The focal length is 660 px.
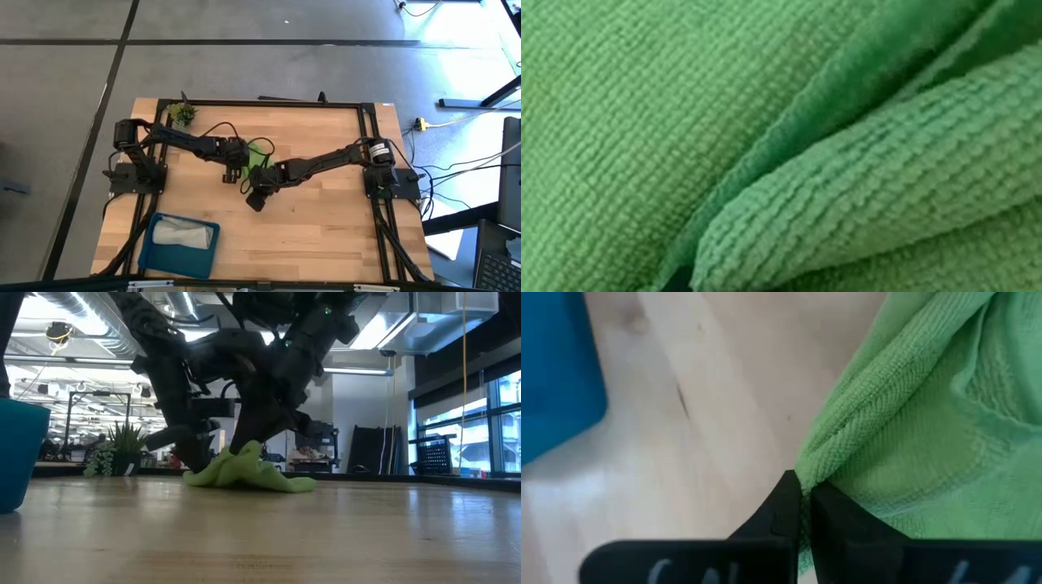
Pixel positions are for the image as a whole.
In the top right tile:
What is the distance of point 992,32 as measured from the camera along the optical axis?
11.2 cm

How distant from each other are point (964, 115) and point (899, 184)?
0.014 metres

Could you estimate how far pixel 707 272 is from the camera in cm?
9.7

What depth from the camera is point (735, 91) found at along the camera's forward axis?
106 mm

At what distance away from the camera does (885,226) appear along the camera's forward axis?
0.098m

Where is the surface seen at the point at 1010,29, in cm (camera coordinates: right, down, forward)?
(3.5, -1.8, 11.2)

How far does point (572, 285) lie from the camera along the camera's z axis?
108 mm

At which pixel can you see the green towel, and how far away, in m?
(764, 238), 0.095 m

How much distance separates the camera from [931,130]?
3.91 inches

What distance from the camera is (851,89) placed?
0.107 metres

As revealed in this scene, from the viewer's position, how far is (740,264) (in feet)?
0.311

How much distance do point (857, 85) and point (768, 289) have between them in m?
0.036

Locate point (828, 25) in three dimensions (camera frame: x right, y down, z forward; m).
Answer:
(0.007, -0.019, 0.108)

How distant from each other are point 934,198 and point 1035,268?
0.021m
